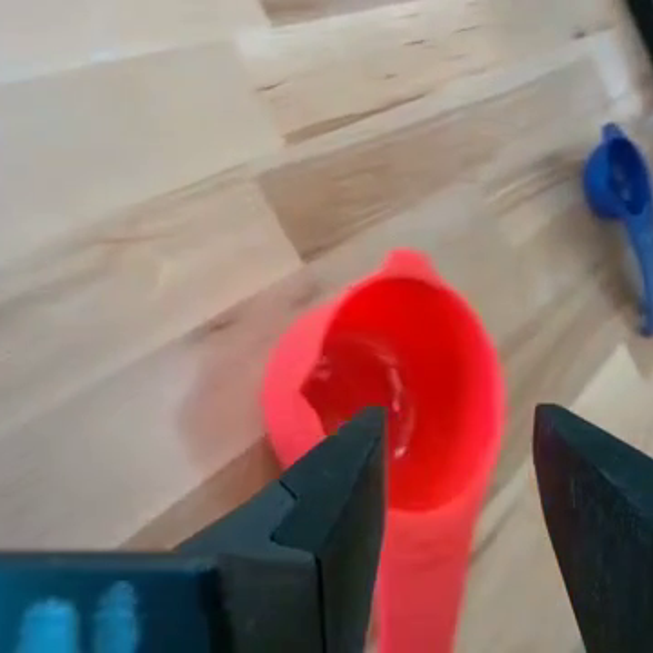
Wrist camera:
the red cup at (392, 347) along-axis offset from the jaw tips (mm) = 111
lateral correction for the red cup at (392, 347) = left
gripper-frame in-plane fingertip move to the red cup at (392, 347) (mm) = 18 to the left and 26 down
